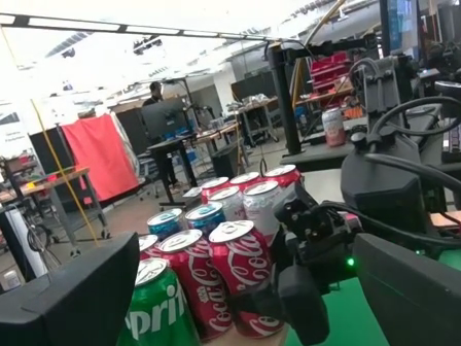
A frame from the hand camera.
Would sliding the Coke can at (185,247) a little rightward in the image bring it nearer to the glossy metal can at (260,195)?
Yes
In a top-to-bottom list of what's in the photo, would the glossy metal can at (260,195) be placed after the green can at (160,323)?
No
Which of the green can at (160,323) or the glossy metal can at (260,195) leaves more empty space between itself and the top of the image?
The green can
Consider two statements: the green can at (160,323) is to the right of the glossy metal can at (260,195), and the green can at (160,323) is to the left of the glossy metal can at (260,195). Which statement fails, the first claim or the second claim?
The first claim
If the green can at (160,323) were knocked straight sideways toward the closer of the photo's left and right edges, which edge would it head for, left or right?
Left
